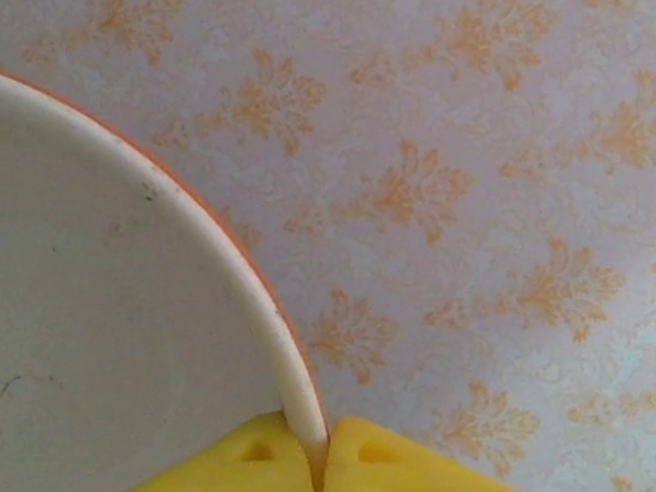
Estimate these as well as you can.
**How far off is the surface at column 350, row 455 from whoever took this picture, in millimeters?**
81 mm

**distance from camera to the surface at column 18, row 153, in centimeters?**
11 cm

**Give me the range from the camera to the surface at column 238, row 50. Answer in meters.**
0.37 m

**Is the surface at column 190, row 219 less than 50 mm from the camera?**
nope

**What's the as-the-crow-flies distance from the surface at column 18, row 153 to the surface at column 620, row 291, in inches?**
13 in

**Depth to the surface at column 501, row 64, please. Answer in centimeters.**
34 cm

